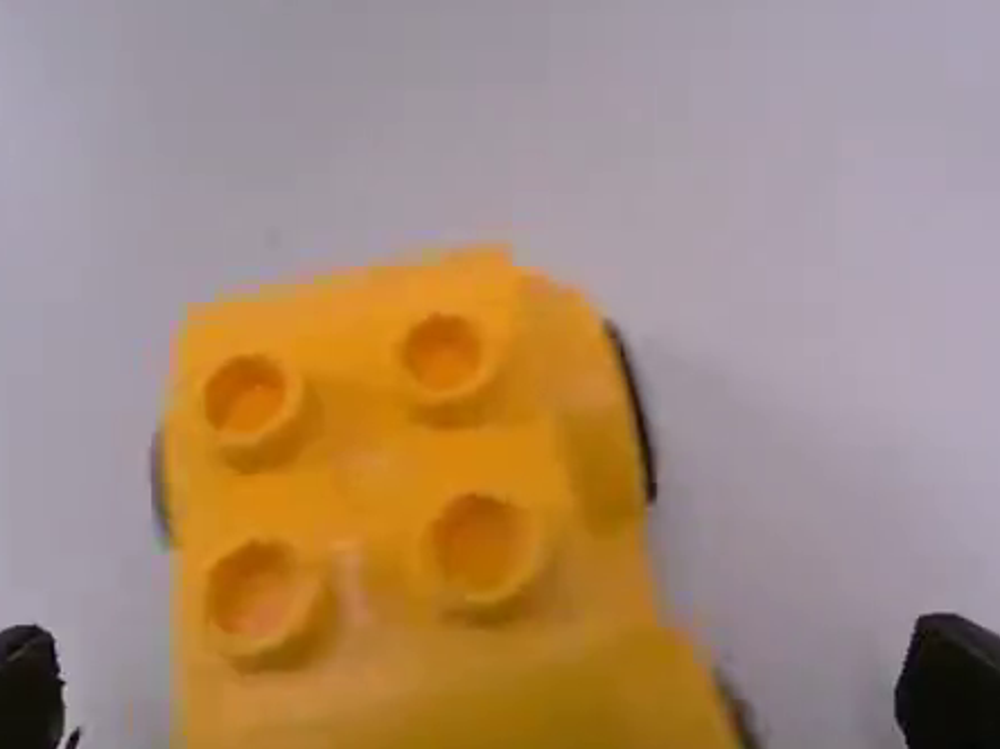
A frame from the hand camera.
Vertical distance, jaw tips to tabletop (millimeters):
24
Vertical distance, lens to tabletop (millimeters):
123
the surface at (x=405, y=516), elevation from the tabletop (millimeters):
56
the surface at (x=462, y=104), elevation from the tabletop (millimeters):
0
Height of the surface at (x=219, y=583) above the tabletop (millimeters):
56
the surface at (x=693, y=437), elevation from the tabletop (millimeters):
0
